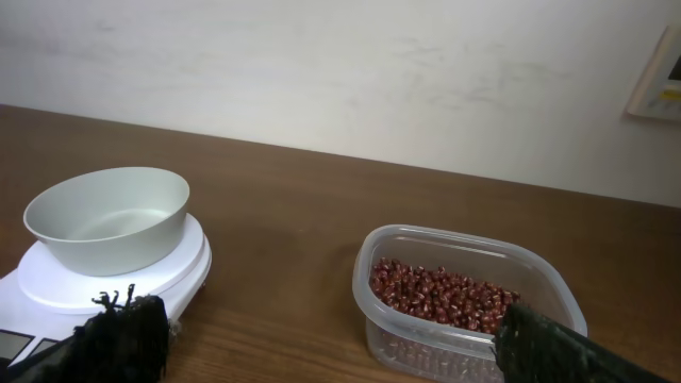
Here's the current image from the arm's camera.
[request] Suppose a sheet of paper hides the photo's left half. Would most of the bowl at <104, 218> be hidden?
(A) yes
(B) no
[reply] A
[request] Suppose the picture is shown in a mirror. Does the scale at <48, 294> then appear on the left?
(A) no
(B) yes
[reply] A
